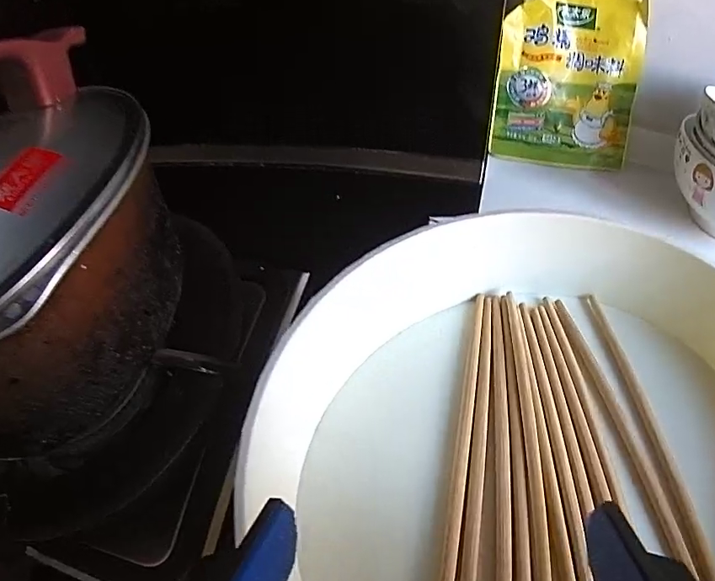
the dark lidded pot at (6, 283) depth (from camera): 0.15 m.
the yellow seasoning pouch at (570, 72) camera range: 0.38 m.
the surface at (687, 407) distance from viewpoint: 0.23 m.
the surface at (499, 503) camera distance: 0.21 m.
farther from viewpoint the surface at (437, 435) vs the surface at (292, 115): The surface at (292, 115).
